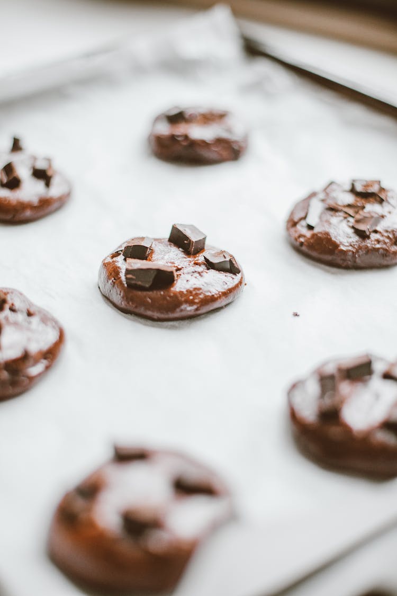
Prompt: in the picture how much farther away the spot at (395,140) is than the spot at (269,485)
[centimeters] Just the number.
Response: 17.5

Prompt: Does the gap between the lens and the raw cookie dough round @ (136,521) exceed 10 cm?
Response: Yes.

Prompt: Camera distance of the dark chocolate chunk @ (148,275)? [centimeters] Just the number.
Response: 35.8

